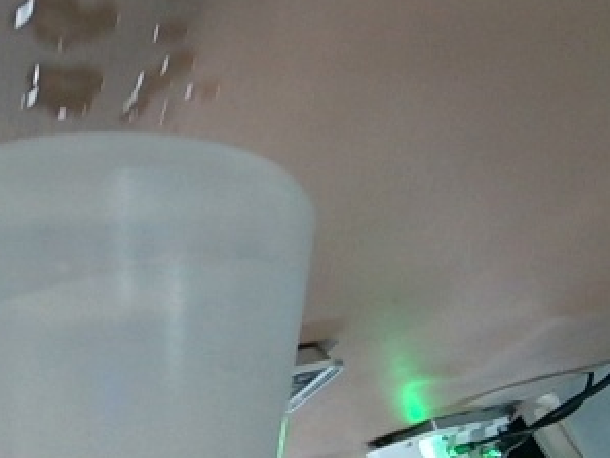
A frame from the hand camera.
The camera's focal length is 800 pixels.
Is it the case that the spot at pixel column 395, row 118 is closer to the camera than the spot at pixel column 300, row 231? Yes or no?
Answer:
No.
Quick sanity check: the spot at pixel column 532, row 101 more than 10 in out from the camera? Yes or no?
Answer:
Yes.
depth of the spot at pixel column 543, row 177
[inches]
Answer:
16 in.
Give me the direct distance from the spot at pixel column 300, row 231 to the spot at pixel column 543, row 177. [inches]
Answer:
12 in.
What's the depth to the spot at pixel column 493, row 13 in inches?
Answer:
10 in.
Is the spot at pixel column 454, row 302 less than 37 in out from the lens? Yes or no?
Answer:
Yes.
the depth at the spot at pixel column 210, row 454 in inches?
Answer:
5 in.
